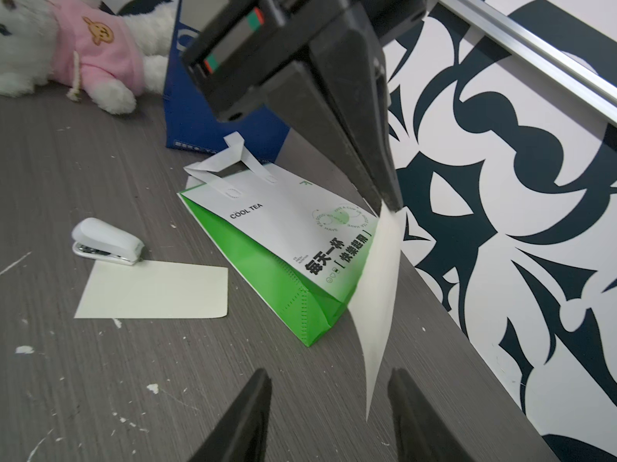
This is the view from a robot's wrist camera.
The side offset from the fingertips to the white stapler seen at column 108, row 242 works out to 24.5 cm to the left.
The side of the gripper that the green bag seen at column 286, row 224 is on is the left.
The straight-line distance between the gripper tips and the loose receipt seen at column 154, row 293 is 29.0 cm.
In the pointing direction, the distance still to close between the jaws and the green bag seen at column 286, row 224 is 26.7 cm.
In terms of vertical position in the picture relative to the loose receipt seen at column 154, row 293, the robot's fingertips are further down.
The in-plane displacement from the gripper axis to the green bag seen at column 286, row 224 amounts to 7.6 cm to the left and 6.5 cm down.
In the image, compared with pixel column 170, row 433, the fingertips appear higher.
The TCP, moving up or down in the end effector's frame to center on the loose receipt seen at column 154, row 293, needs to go 10.1 cm down.
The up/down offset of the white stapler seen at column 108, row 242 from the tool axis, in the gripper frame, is 4.2 cm down.
